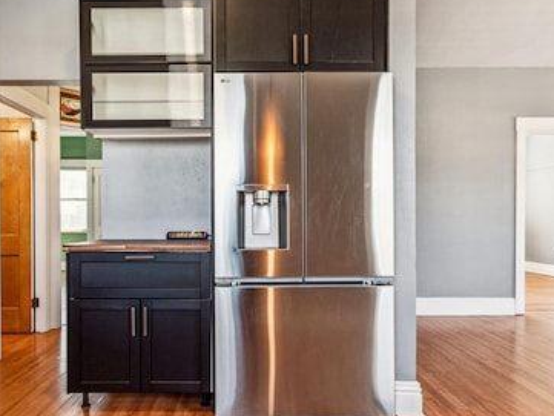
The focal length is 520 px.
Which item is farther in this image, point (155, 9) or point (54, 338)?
point (54, 338)

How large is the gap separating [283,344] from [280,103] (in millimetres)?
1243

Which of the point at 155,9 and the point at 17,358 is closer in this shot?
the point at 155,9

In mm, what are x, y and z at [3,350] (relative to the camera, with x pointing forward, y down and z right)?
(4023, 1148, -2198)

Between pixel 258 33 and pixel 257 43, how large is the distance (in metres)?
0.06

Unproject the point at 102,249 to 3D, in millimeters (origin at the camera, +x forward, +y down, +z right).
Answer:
(2844, 232, -976)

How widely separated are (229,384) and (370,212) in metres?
1.15

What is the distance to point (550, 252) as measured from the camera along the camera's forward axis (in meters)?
9.72

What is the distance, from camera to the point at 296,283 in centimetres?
271

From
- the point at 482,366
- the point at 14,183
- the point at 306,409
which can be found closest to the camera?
the point at 306,409

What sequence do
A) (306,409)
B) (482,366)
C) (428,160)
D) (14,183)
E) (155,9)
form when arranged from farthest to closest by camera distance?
(428,160) → (14,183) → (482,366) → (155,9) → (306,409)

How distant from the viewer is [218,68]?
277 centimetres

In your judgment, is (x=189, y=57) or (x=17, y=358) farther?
(x=17, y=358)

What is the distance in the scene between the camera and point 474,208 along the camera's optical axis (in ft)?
19.0

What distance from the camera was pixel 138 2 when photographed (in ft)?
10.1

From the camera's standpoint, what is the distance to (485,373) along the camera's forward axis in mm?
3616

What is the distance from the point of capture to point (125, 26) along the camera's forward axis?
3.15 metres

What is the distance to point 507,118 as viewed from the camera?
19.3 feet

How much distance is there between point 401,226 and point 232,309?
1.03 meters

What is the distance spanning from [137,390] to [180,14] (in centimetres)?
221

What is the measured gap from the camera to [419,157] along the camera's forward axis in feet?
19.0

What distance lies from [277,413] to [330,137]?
146 centimetres

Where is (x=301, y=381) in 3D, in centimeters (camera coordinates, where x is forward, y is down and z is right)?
(268, 90, 12)
